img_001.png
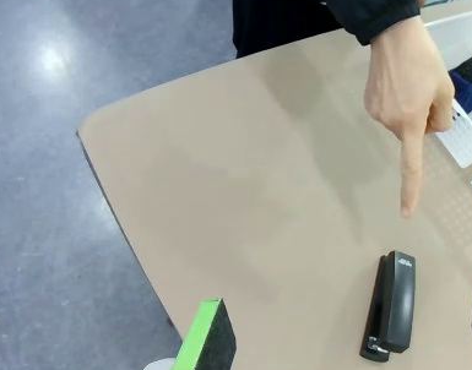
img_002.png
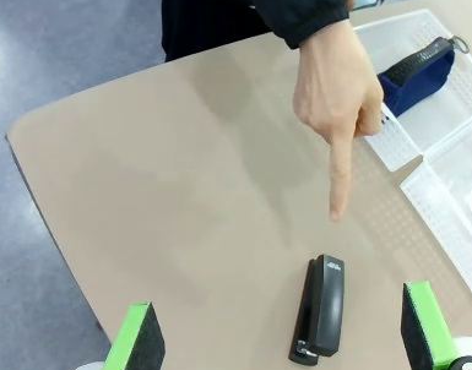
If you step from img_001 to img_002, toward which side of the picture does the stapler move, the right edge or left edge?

left edge

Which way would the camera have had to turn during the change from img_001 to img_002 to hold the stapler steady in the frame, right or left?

left

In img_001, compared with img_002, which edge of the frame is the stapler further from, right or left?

left

